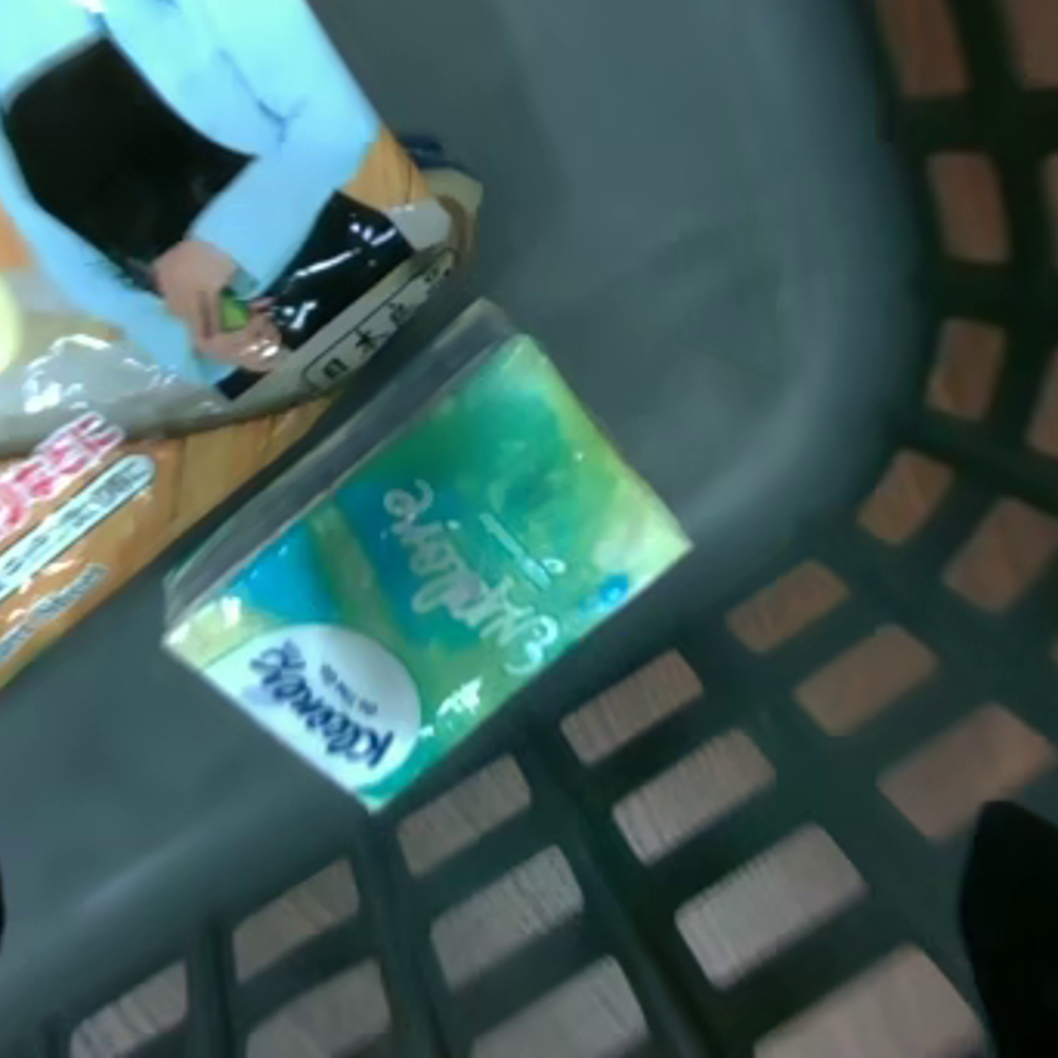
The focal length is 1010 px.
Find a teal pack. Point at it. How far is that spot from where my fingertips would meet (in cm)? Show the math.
Where the fingertips would meet: at (472, 859), depth ≈ 9.5 cm
Teal pack: at (490, 533), depth ≈ 15.7 cm
Forward = object depth - fingertip depth = 15.7 - 9.5 = 6.2 cm
Right of the fingertips ≈ 0.2 cm
Down from the fingertips ≈ -2.9 cm
Distance = √(forward² + right² + down²) = √(6.2² + 0.2² + (-2.9)²) = 6.8 cm
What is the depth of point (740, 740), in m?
0.163
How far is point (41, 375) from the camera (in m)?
0.127
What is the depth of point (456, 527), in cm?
15.5
